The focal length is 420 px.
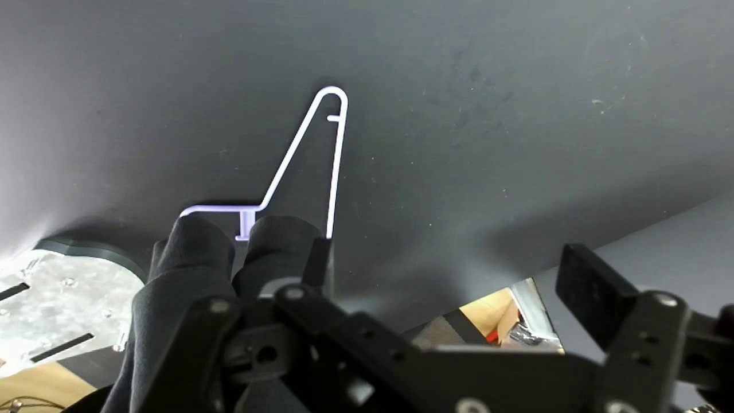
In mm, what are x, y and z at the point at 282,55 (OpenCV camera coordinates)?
(-95, -168, 461)

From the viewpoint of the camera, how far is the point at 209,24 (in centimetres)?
43.0

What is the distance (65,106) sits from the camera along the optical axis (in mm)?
444

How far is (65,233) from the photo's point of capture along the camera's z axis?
20.69 inches

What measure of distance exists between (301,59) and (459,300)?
1.683 feet

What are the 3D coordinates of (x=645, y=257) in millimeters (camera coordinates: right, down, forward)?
(486, 85, 740)

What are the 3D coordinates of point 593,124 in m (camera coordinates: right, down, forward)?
(0.319, -0.121, 0.600)

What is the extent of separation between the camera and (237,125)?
49.4 cm

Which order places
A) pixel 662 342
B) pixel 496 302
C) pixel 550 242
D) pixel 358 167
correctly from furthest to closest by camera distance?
1. pixel 496 302
2. pixel 550 242
3. pixel 358 167
4. pixel 662 342

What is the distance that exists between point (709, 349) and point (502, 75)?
470 mm

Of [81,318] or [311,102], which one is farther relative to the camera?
[81,318]

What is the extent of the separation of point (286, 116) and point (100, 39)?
7.74 inches

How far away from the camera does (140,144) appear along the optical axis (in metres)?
0.48

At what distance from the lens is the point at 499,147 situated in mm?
590

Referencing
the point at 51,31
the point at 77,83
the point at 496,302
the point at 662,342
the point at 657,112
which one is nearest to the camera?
the point at 662,342

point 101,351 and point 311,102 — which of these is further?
point 101,351

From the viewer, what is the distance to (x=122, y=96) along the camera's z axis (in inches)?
17.71

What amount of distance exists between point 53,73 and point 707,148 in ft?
2.94

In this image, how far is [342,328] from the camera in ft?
0.31

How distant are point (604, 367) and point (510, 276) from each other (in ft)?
2.36

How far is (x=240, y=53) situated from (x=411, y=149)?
9.47 inches

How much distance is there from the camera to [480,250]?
27.84 inches

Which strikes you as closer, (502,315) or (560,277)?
(560,277)
